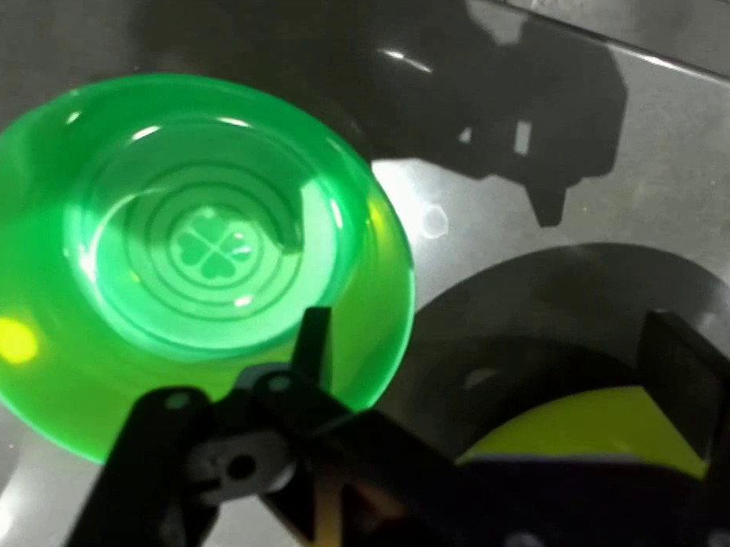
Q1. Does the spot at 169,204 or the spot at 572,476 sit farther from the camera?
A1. The spot at 169,204.

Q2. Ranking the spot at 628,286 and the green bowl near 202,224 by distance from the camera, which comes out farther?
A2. The spot at 628,286.

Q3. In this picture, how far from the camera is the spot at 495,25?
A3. About 0.182 m.

